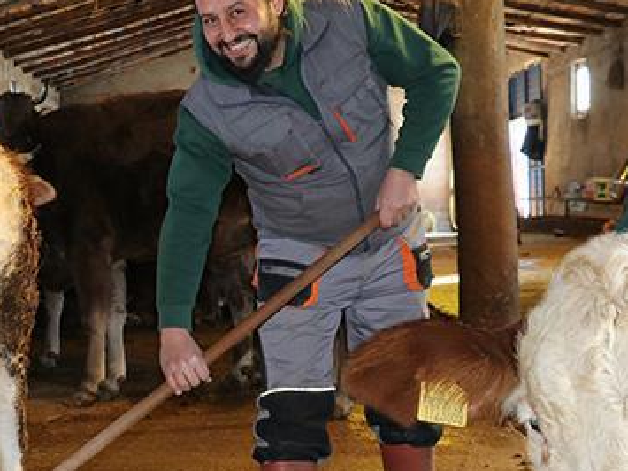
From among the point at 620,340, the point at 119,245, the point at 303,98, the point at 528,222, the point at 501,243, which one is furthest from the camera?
the point at 528,222

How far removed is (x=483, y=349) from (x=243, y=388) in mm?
5994

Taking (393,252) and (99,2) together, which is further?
(99,2)

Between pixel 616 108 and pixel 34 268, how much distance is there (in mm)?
18436

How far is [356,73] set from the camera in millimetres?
3855

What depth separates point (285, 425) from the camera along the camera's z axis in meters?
3.84

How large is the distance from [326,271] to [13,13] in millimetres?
15597

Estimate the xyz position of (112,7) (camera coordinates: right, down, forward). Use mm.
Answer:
(-3209, -3608, 19125)

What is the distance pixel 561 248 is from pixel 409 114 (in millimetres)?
14068

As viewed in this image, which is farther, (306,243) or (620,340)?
(306,243)

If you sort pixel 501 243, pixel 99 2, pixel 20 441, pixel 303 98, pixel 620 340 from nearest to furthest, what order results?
pixel 620 340 < pixel 303 98 < pixel 20 441 < pixel 501 243 < pixel 99 2

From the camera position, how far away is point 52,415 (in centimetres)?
751

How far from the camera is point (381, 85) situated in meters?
3.95

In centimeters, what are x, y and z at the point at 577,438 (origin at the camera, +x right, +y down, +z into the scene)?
(45, 35, 200)

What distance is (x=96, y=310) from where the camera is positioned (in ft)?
27.6

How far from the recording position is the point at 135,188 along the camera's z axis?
28.4 feet

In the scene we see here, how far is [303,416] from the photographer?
3840mm

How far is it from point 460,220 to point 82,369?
390 centimetres

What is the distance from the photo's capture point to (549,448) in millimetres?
2087

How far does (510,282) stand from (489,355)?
15.7 ft

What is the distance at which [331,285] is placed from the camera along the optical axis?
12.7ft

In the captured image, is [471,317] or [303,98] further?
[471,317]

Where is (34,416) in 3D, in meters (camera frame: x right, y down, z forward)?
(-1.77, 1.15, 7.47)
